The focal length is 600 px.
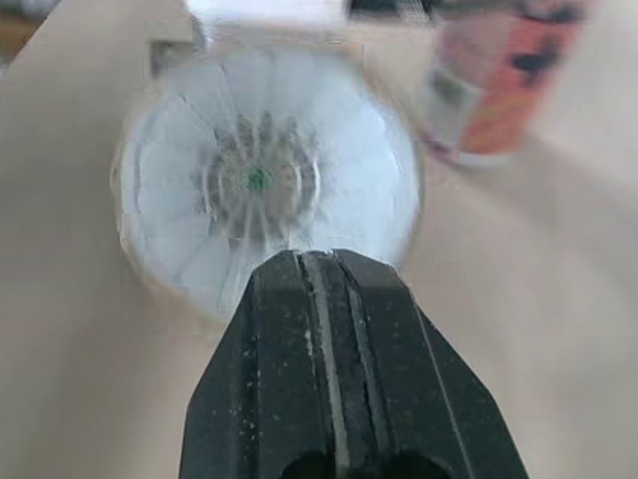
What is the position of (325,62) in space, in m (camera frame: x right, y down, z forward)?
(0.001, -0.048, 0.161)

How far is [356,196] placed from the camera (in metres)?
0.171

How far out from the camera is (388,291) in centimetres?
7.4

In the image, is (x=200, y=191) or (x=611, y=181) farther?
(x=611, y=181)

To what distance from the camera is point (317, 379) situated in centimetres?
6.3

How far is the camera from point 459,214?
12.23 inches

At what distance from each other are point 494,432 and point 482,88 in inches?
10.54

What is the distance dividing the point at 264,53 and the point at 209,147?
1.16 inches

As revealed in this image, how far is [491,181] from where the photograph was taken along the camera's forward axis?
13.02 inches

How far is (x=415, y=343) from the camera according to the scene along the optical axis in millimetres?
68

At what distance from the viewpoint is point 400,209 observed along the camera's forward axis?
0.559 feet

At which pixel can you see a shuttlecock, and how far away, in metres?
(261, 175), 0.169 metres

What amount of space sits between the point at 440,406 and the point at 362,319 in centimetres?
1.3

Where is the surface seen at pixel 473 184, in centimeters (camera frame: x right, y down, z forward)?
(8.2, -3.0, 32.7)

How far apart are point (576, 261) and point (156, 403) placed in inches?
8.16

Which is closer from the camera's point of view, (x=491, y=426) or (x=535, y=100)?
(x=491, y=426)

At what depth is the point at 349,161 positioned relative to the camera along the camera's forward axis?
169 mm

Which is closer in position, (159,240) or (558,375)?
(159,240)
